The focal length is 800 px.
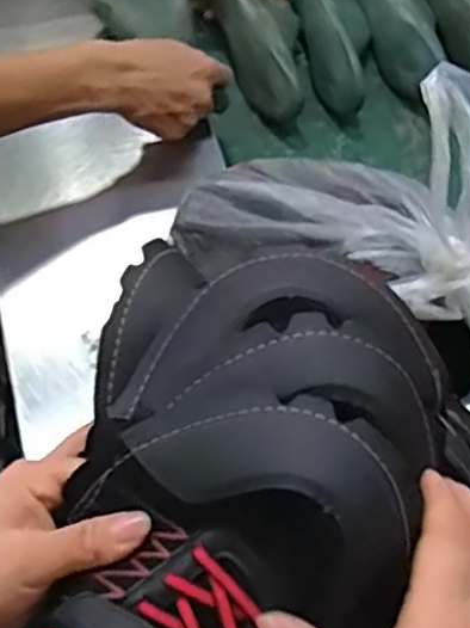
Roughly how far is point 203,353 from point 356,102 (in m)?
0.603

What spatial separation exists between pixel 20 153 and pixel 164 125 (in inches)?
6.68

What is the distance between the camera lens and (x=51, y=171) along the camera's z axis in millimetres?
819

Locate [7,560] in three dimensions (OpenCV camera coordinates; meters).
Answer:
(-0.095, 0.104, 0.335)

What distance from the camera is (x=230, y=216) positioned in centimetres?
56.7

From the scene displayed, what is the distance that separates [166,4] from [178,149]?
147 mm

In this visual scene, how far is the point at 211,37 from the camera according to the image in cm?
97.4

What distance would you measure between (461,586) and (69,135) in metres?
0.657

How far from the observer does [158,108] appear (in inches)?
29.12

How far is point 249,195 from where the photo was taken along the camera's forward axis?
56.8 cm

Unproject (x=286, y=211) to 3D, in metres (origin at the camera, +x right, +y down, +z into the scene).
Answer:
(0.036, -0.068, 0.550)

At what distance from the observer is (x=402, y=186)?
544 millimetres

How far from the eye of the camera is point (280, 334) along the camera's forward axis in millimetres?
337

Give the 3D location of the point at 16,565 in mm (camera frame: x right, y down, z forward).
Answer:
(-91, 106, 333)

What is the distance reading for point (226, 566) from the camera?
327 mm

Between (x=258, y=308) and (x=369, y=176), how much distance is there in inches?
9.69

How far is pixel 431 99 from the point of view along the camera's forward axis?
1.468 feet
